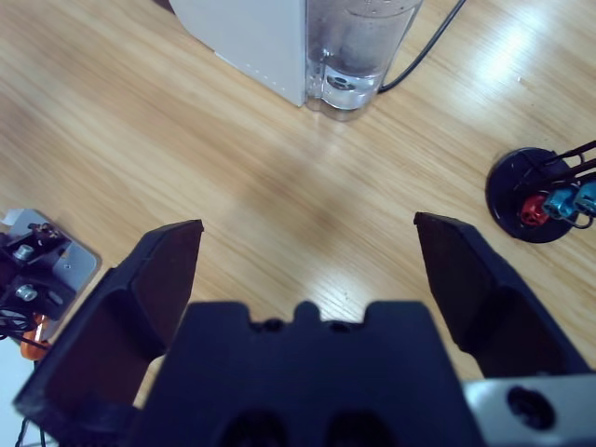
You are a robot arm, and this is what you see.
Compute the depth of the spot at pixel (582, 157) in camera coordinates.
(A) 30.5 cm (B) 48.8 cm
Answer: (A)
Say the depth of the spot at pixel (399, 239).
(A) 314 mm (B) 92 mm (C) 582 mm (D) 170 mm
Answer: (A)
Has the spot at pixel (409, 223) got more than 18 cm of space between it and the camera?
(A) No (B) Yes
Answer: (B)
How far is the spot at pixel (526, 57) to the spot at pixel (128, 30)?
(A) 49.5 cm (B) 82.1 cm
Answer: (A)
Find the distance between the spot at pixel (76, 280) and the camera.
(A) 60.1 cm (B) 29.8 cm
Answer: (B)
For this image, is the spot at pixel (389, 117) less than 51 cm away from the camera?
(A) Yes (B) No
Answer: (A)
